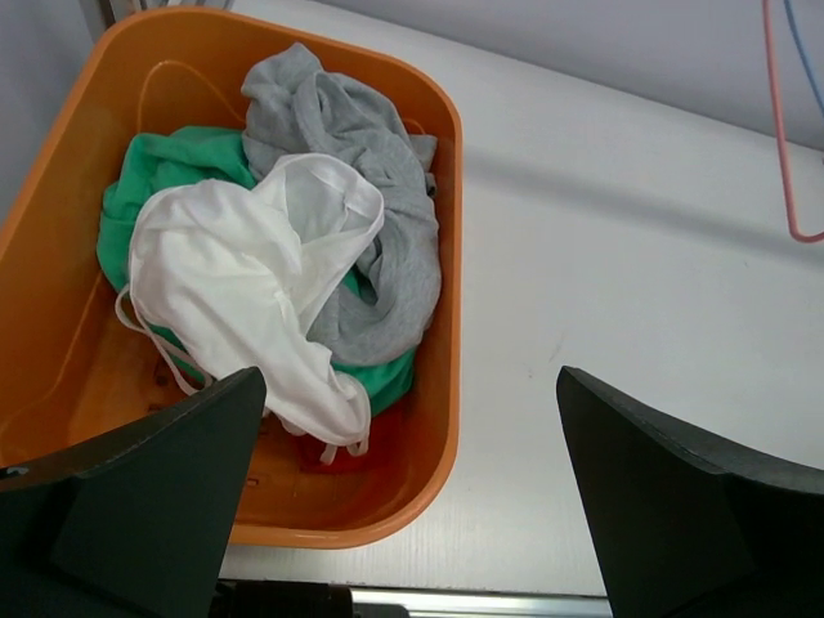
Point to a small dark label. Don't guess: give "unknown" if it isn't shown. unknown
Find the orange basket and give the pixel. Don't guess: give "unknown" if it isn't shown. (448, 348)
